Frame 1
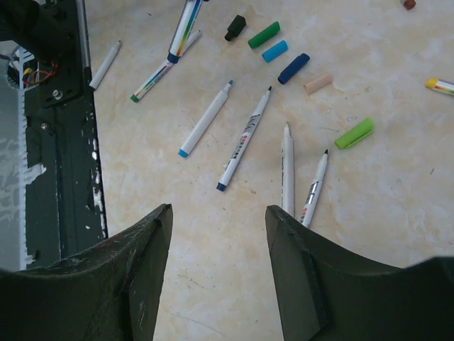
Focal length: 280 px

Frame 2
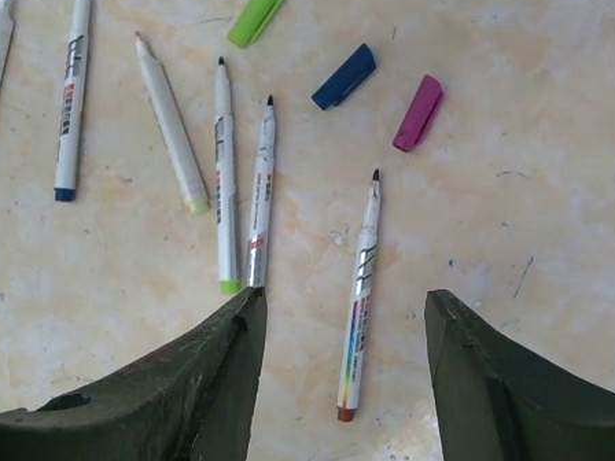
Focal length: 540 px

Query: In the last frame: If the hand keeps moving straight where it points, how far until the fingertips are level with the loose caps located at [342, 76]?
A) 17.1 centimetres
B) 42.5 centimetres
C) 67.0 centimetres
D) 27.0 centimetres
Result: A)
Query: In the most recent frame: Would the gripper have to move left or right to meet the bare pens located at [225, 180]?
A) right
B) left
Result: B)
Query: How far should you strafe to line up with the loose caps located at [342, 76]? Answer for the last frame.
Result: left by 0.6 centimetres
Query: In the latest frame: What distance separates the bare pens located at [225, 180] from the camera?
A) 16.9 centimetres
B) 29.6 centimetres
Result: B)
